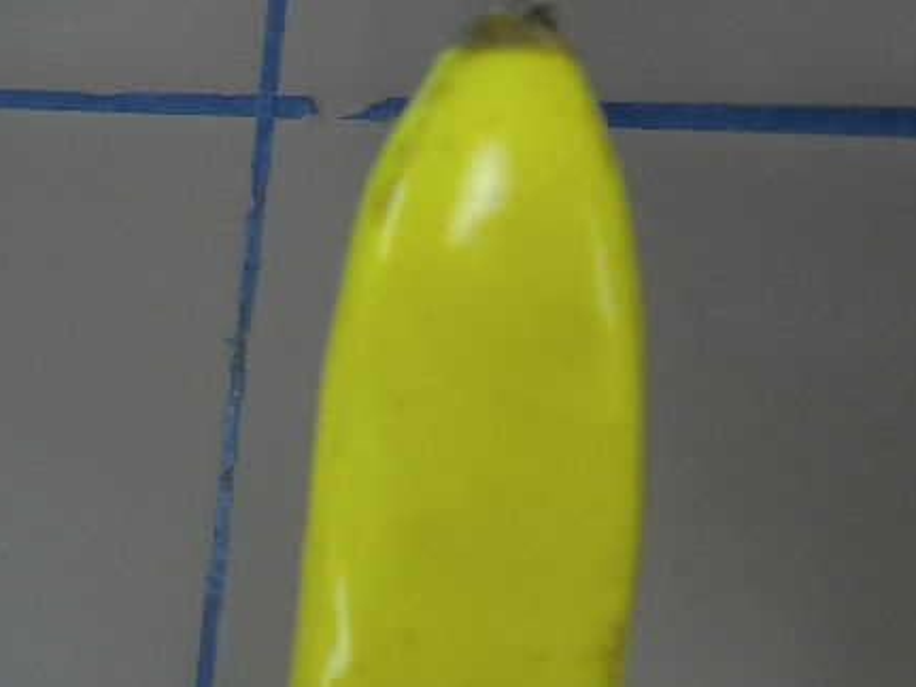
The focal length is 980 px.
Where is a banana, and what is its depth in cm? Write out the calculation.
Position in the image: (472, 541)
Opposite edges: (312, 466), (640, 499)
Size in the image = √((640 − 312)² + (499 − 466)²) = 330 px
Real size ≈ 3.7 cm
Depth = focal length × real size / size in the image = 980 × 3.7 / 330 = 11.0 cm
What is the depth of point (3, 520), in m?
0.547
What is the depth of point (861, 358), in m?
0.350
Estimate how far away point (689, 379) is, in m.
0.377
